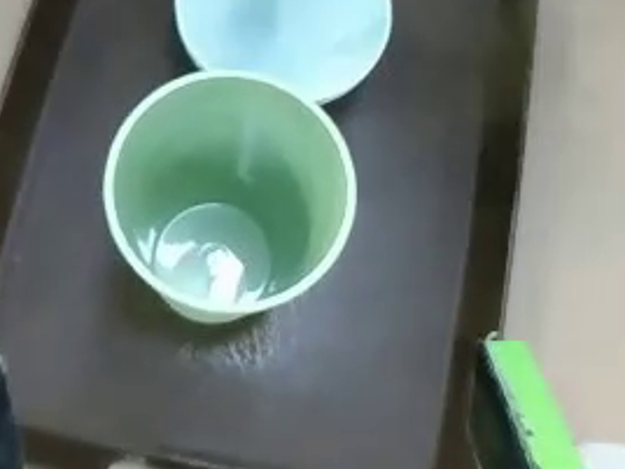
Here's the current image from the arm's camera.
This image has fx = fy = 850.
- The spot at pixel 241,117 is how far from the camera? (in cm)
- Roughly 33.2 centimeters
- Which one is closer up, the spot at pixel 518,411 or the spot at pixel 427,71?
- The spot at pixel 518,411
- distance camera the spot at pixel 89,388
(in cm)
- Roughly 42.3 centimeters
- How far from the camera would you say the spot at pixel 532,43 is? (in cm)
- Roughly 48.1 centimeters
- Estimate depth: the spot at pixel 399,213. (in cm)
- Roughly 47.0 centimeters
- For this image, determine the depth of the spot at pixel 551,15. (in cm)
- Roughly 51.9 centimeters
- Estimate the real-world distance between the spot at pixel 532,43 and the spot at pixel 427,71. (in cm)
- Roughly 6.5 centimeters
